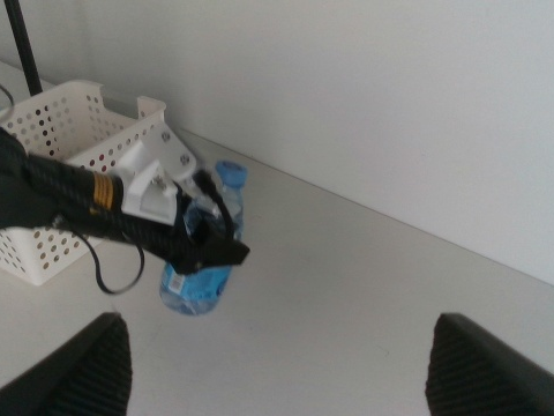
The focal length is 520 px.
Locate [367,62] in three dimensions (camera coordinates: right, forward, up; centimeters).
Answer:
(10.9, 63.7, 17.4)

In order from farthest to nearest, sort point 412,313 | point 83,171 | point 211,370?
point 412,313 → point 211,370 → point 83,171

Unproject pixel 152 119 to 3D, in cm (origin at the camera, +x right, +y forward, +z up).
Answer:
(-16.3, 67.8, 11.6)

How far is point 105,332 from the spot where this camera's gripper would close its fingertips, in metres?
0.04

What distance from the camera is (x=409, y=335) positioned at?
578 millimetres

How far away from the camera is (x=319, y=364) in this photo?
541mm

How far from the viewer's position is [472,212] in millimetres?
649

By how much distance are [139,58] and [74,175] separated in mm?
562

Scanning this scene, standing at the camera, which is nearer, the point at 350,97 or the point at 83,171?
the point at 83,171

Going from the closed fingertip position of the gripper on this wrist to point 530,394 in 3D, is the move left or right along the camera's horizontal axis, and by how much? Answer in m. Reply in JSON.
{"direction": "right", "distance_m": 0.039}

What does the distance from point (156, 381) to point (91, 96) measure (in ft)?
1.43

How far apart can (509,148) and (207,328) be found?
385mm

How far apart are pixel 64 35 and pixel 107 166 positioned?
0.50m

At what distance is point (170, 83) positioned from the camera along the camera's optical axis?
875mm

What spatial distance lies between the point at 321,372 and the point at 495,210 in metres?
0.28

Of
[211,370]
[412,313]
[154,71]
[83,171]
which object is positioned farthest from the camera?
[154,71]

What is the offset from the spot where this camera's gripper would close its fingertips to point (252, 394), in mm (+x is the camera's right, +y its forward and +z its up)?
(-25, 389, -149)

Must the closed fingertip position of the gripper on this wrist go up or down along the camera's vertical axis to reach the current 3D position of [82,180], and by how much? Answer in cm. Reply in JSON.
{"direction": "up", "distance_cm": 5.3}

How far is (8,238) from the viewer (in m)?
0.57

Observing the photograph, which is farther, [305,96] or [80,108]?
[80,108]

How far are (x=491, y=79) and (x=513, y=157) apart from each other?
90 millimetres

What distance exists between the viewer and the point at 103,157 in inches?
24.51

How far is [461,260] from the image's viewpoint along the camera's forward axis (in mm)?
689

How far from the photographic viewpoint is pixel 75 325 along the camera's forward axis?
574 mm

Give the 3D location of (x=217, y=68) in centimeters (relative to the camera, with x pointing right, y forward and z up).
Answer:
(-9.1, 79.2, 21.2)

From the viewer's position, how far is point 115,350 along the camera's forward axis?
107 millimetres

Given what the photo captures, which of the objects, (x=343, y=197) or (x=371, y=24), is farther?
(x=343, y=197)
